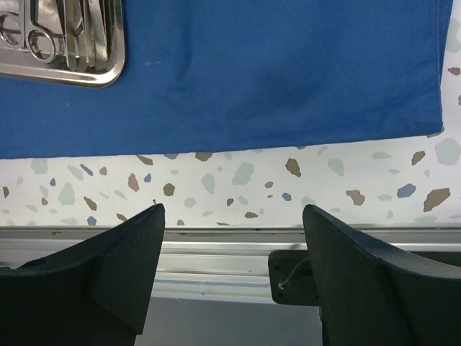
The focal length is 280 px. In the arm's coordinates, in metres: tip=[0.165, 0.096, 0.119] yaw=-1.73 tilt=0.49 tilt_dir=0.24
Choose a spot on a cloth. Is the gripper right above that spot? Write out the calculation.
Cloth: pixel (225, 75)
Spot straight below the gripper: (258, 150)
Offset right in the image ≈ -0.029 m
Offset up in the image ≈ 0.059 m
Image right, in the arm's axes = (cos(yaw), sin(yaw)) = (cos(-1.73), sin(-1.73)) = (-0.159, -0.987)
Image up, in the arm's axes = (-sin(yaw), cos(yaw)) = (0.987, -0.159)
Move = offset right × image right + offset up × image up = -0.029 × (-0.159, -0.987) + 0.059 × (0.987, -0.159) = (0.063, 0.019) m
New position = tip + move = (0.165, 0.096) + (0.063, 0.019) = (0.228, 0.115) m
Length of the move = √(0.063² + 0.019²) = 0.066 m
Lined up (within 0.02 m)? 0.066 ≥ 0.02, so no
